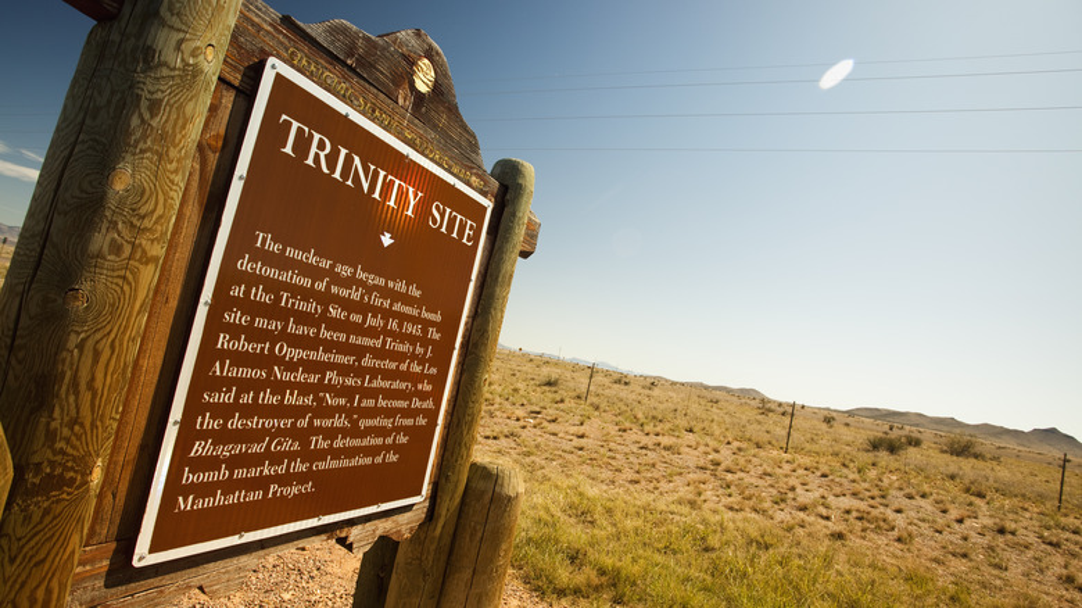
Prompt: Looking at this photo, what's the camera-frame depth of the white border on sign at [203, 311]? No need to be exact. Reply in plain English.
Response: The estimated depth of the white border on sign at [203, 311] from the camera is 129 centimetres.

